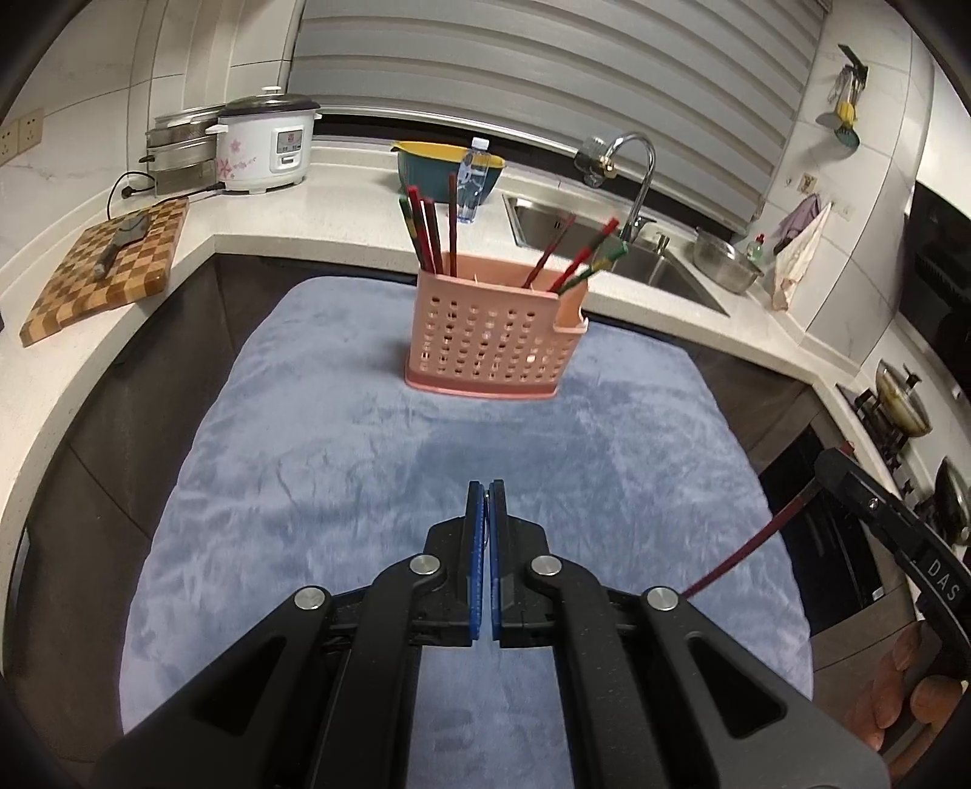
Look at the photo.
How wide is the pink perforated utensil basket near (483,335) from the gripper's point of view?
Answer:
Something like 18.0 cm.
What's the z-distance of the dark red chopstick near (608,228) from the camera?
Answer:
30.1 cm from the camera.
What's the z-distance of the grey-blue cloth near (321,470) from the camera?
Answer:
The camera is 31.1 cm from the grey-blue cloth near (321,470).
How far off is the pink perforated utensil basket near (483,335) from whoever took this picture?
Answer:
The pink perforated utensil basket near (483,335) sits about 37.7 cm away.
